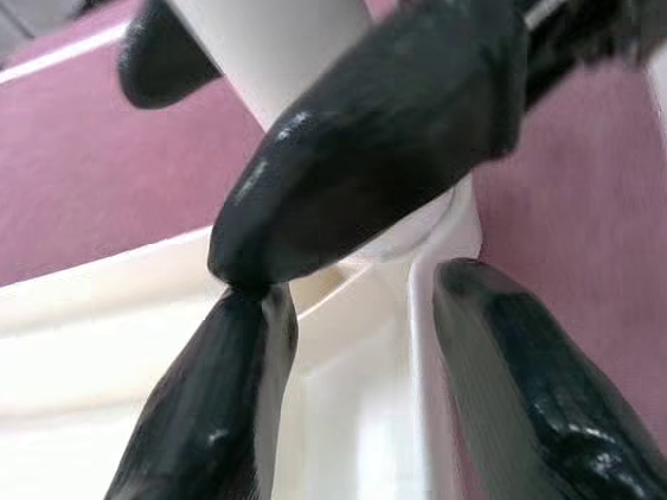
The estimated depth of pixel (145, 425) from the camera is 0.06 m.
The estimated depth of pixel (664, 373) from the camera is 0.14 m.
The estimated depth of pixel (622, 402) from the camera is 0.06 m.
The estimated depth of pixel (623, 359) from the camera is 0.15 m.
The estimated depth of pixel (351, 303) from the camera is 0.17 m.
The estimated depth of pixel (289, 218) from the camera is 0.07 m.
